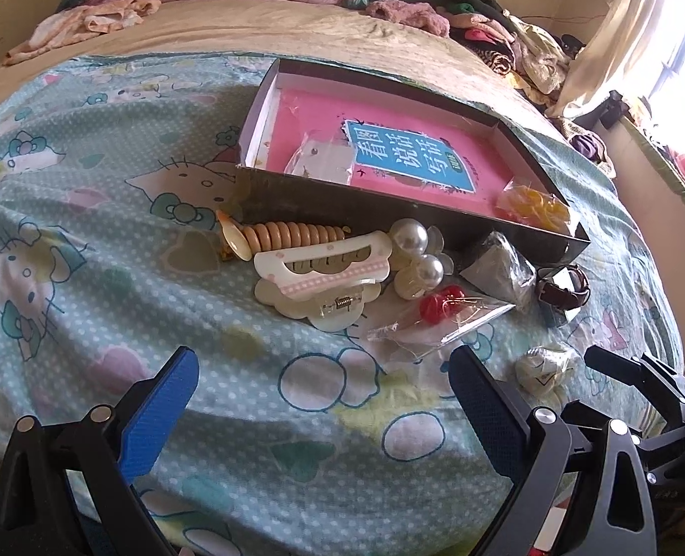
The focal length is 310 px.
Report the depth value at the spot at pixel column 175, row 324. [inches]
5.0 in.
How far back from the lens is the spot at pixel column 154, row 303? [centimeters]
12.5 cm.
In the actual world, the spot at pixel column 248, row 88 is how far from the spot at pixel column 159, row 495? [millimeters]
354 mm.
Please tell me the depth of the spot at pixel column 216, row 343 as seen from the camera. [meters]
0.129 m.
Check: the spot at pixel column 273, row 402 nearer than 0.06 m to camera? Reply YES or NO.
NO.
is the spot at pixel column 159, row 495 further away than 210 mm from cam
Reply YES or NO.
NO.
